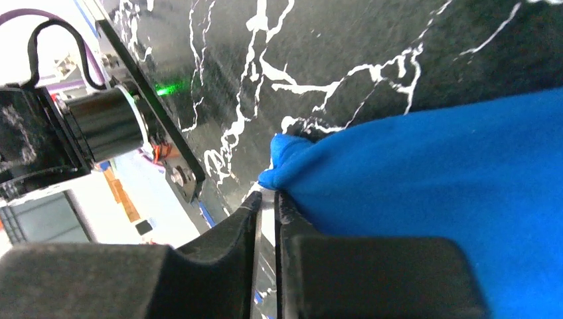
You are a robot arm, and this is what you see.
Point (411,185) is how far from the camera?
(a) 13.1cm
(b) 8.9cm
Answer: (b)
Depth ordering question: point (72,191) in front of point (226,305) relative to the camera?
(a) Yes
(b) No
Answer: (b)
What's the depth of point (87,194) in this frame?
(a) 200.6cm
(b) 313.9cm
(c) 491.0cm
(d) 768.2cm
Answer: (a)
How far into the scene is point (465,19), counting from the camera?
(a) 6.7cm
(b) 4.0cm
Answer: (a)
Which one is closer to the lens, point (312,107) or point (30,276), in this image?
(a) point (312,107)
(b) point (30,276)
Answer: (b)
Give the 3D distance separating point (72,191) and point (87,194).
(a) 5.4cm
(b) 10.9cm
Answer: (b)
